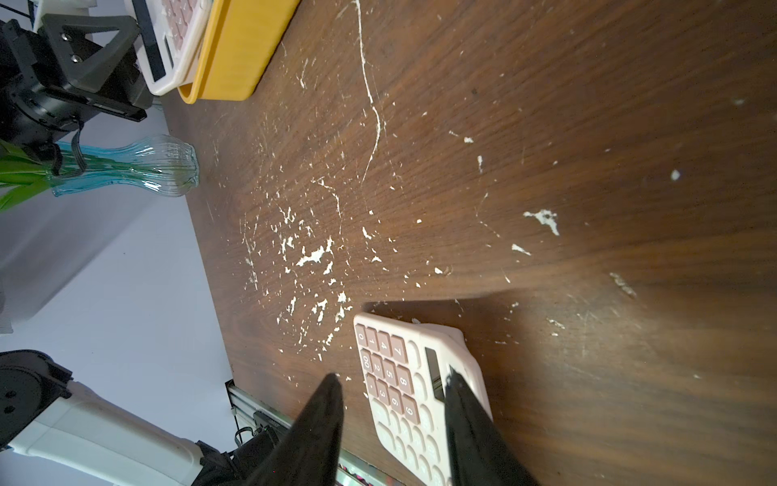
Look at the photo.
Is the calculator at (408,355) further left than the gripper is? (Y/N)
N.
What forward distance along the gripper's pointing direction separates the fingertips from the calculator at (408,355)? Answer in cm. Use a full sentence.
The along-axis distance from the fingertips to the calculator at (408,355) works out to 7.4 centimeters.
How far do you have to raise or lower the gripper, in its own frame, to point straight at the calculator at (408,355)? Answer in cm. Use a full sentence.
In the gripper's own frame, the vertical correction needed to align with the calculator at (408,355) is 6.5 centimeters down.
